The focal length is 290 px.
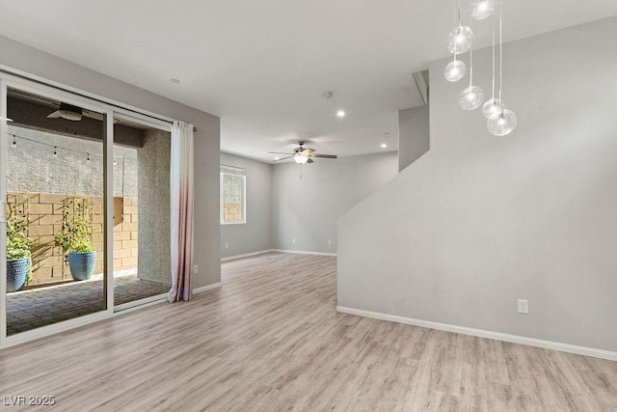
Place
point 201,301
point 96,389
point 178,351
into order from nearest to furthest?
point 96,389, point 178,351, point 201,301

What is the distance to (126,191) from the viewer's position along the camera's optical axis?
3893mm

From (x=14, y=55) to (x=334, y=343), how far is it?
13.6ft

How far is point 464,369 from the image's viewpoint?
230cm

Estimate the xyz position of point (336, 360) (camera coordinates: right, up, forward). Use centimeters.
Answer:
(24, -133, 246)

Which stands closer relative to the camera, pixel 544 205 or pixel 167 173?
pixel 544 205

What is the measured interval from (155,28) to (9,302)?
296cm

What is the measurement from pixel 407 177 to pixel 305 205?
5754 mm

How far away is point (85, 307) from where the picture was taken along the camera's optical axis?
11.2 ft

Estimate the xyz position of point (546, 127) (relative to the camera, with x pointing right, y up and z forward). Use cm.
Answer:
(225, 74, 271)

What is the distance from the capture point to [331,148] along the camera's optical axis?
734 centimetres

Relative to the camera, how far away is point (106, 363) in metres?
2.43

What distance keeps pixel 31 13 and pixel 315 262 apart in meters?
6.26

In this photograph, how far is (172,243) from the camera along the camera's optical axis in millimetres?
4188

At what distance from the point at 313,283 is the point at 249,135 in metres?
3.34

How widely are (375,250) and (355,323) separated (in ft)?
2.90

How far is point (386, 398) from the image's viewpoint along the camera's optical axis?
194 centimetres

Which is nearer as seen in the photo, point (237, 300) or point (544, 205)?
point (544, 205)

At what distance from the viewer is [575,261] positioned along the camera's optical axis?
2588 millimetres

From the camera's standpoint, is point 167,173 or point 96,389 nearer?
point 96,389

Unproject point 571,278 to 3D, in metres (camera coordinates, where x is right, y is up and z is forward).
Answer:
(2.39, -0.66, 2.60)

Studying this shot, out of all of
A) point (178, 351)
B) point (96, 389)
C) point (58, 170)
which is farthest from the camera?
point (58, 170)

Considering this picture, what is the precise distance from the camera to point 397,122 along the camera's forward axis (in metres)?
5.24
